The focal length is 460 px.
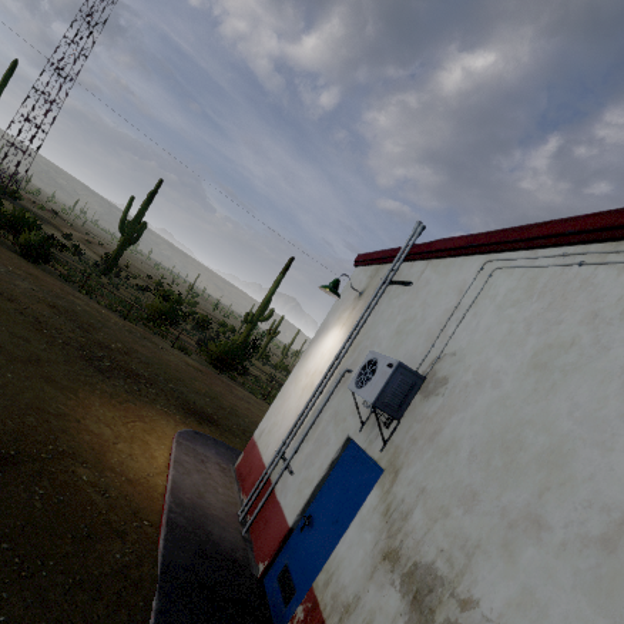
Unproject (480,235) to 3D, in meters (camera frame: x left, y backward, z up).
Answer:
(-1.91, -5.65, 0.84)

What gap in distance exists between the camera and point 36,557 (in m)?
3.67

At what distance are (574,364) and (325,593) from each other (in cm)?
304

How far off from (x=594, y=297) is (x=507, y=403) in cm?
102

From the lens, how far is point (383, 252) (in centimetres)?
825

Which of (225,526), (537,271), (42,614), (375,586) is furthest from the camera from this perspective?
(225,526)

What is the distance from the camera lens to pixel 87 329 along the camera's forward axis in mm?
12812

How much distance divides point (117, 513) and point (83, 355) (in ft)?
19.9

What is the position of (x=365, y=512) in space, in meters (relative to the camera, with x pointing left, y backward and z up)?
(-0.52, -4.54, -2.03)

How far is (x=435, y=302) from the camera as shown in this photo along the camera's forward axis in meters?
5.83

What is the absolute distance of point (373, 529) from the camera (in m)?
4.28

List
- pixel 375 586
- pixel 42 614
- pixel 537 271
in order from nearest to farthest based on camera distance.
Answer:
pixel 42 614
pixel 375 586
pixel 537 271

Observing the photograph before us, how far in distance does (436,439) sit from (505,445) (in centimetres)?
78

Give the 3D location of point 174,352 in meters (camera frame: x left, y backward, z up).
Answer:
(6.10, -19.38, -1.85)

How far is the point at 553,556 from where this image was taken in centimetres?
280

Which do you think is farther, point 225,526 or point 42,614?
point 225,526

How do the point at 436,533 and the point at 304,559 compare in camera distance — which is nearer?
the point at 436,533

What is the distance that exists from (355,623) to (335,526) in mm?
1235

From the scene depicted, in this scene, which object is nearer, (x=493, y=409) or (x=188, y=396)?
(x=493, y=409)

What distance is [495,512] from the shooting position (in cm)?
331

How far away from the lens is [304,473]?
20.3 ft

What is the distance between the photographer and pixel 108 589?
3858 millimetres

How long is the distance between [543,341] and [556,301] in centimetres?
39
